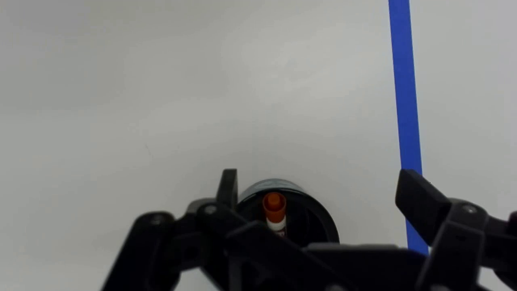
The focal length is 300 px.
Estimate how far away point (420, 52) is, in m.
0.34
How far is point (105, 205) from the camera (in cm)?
34.7
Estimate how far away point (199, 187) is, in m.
0.35
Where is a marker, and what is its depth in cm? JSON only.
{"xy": [273, 201], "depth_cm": 24.0}
